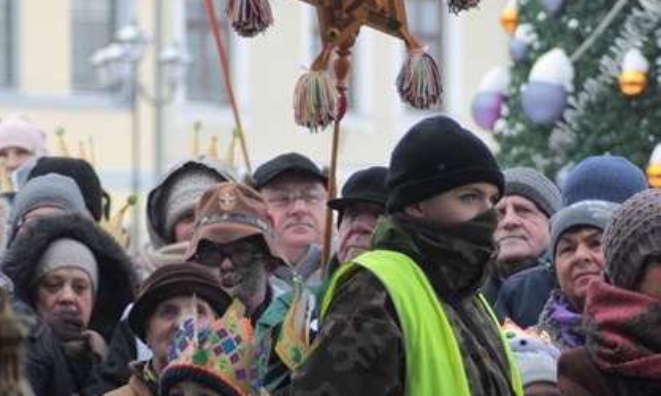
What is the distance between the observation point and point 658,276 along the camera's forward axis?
25.4ft

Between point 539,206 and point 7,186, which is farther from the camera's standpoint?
point 7,186

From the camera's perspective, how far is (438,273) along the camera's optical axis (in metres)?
6.46

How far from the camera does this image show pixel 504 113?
17.6 metres

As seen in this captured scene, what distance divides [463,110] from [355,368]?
1843 inches

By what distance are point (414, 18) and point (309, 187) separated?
41.7 metres

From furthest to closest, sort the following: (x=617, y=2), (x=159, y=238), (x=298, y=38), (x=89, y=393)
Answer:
1. (x=298, y=38)
2. (x=617, y=2)
3. (x=159, y=238)
4. (x=89, y=393)

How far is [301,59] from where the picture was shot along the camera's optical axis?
52.1m

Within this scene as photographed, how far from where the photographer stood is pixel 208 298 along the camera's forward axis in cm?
881

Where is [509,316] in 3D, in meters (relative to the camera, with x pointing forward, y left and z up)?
(9.83, -0.58, -0.38)

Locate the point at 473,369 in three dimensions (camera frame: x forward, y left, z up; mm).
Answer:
(6353, -298, -359)

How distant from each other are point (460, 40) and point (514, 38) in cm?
3552

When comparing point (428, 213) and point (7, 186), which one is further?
point (7, 186)

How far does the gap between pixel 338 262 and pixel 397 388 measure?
2.70 meters

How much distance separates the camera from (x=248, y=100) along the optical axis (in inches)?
2044

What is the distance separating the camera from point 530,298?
9726 millimetres

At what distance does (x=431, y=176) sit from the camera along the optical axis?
6545mm

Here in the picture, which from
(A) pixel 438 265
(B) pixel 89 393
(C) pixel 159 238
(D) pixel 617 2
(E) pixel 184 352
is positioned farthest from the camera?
(D) pixel 617 2

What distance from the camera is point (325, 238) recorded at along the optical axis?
7.98 metres

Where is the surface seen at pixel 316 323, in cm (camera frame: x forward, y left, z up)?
(863, 4, -36)

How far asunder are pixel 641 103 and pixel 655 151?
0.62 meters

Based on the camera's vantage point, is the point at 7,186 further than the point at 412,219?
Yes

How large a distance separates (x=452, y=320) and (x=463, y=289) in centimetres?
16
